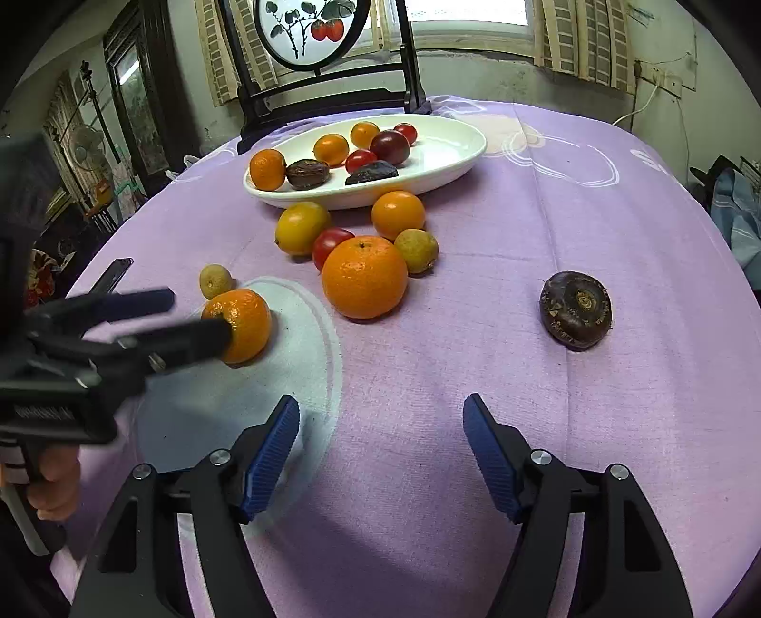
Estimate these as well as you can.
<question>If the dark wrinkled fruit at x=574, y=303 were stacked directly on top of the big orange at x=365, y=271, which way would the dark wrinkled fruit at x=574, y=303 have to shift sideways in the image: right or left?</question>
<answer>Left.</answer>
<question>If the wrist camera were rolled a half turn about its viewing axis before the shot, which side of the red tomato at x=331, y=236 would the dark wrinkled fruit at x=574, y=303 appear on, right or left?</question>
<answer>Left.</answer>
